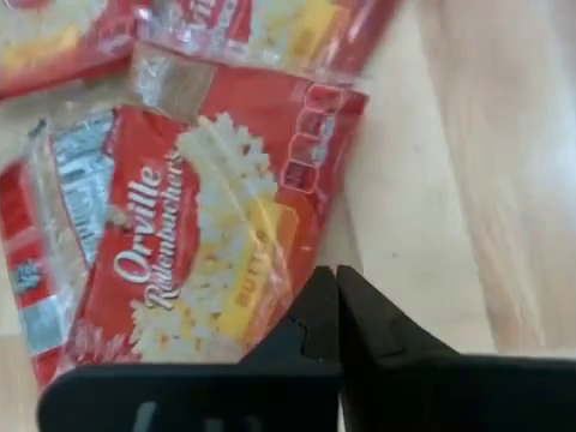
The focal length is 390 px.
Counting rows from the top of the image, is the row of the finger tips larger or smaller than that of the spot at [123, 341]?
smaller
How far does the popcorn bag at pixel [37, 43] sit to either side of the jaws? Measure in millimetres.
155mm to the left
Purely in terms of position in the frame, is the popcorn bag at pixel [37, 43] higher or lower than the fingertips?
higher
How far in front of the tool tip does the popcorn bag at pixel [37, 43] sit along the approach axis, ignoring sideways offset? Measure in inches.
~5.8in
